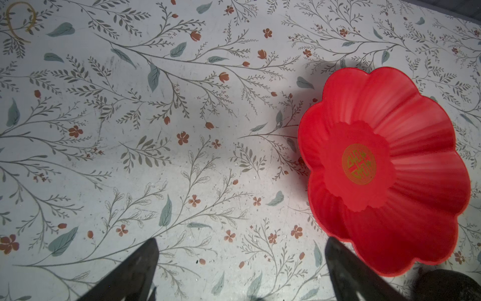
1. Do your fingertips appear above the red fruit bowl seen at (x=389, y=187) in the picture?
No.
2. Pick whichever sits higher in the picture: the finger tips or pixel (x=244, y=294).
In the picture, the finger tips appear higher than pixel (x=244, y=294).
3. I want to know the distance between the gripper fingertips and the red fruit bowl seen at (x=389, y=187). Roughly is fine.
Close to 29 centimetres.
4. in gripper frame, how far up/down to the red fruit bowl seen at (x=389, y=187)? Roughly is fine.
The gripper should go 8 centimetres down.
